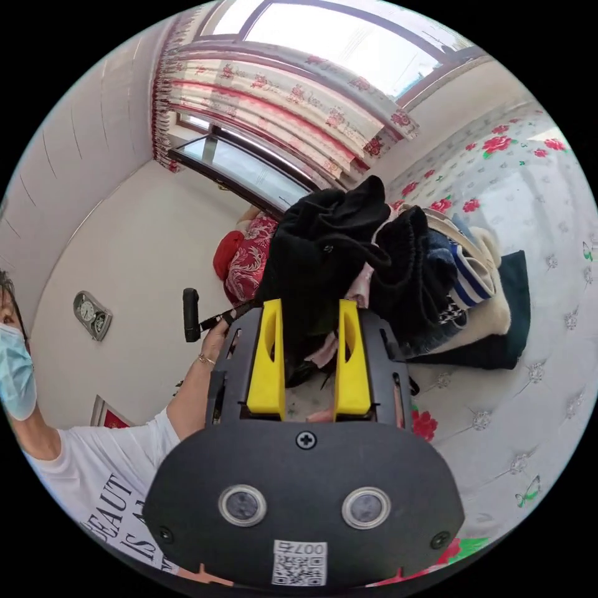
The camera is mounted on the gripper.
Query: How do the surface at column 438, row 367 and the surface at column 441, row 247 compare, which is closer to the camera?
Result: surface at column 441, row 247
Query: Verify: the surface at column 443, row 238 has smaller depth from the camera than the surface at column 214, row 245.
Result: Yes
Query: How far back from the lens is the surface at column 386, row 167 (cm)? Number only.
Result: 97.6
Query: Where along the depth axis is the surface at column 227, row 182, counting from the camera (cm)? Number only.
Result: 128.7
